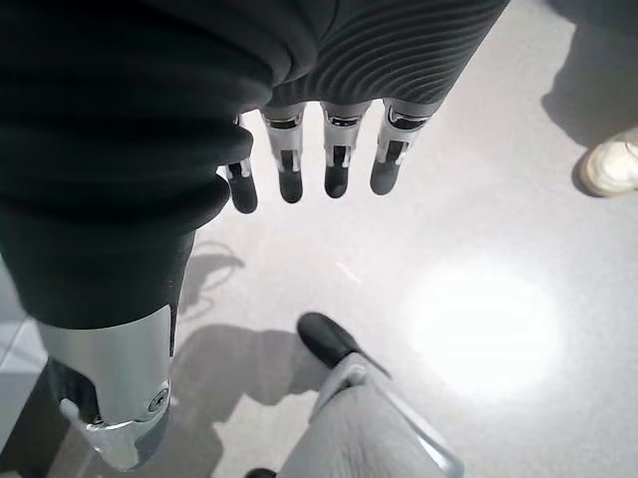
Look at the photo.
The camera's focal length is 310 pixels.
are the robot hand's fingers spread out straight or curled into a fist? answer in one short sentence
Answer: the fingers are extended rather than curled into a fist.
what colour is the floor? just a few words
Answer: pale grey
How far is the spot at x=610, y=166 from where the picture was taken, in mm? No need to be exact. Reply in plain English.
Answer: 489mm, roughly.
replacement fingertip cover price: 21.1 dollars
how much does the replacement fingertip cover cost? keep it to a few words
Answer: 21.1 dollars
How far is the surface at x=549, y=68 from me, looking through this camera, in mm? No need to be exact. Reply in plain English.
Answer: Somewhere near 585mm.
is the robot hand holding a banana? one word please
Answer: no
